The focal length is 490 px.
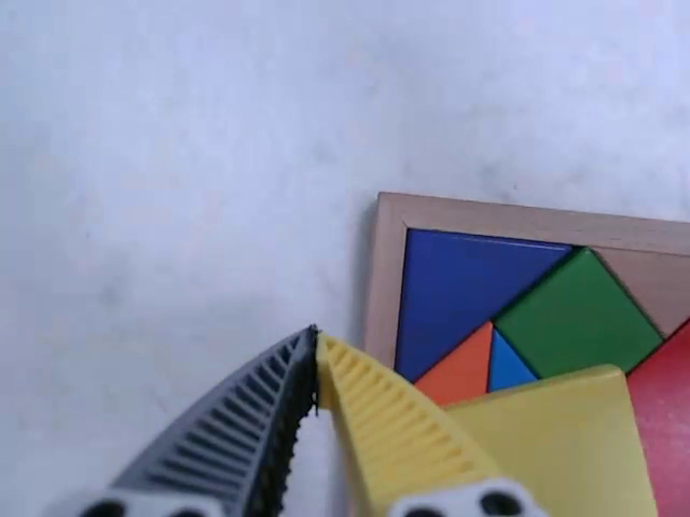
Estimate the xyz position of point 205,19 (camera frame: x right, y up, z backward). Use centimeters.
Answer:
(-4.3, 7.4, -15.0)

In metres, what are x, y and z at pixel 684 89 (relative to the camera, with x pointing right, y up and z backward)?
(0.107, 0.053, -0.153)

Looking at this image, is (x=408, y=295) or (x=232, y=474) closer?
(x=232, y=474)

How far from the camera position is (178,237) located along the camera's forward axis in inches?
5.82

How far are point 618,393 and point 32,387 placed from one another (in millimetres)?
167

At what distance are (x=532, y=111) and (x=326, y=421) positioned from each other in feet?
0.38

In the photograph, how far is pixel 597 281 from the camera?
14.0 centimetres

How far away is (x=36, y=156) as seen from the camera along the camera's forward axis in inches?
5.81

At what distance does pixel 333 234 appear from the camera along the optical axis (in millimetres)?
149

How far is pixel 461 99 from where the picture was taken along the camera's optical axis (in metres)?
0.15

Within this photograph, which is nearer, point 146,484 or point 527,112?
point 146,484

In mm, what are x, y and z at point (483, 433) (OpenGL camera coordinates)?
(37, -47, -131)

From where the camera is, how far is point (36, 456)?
0.14 m

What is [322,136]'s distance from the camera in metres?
0.15

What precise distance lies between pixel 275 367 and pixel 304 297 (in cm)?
3.8

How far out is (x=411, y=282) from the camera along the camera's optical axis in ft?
0.46

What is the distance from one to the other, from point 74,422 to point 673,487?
17.6 centimetres

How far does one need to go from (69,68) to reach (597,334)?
175 mm

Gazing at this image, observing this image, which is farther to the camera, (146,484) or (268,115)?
(268,115)

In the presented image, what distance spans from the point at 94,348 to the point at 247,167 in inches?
2.79

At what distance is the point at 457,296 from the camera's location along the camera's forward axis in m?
0.14
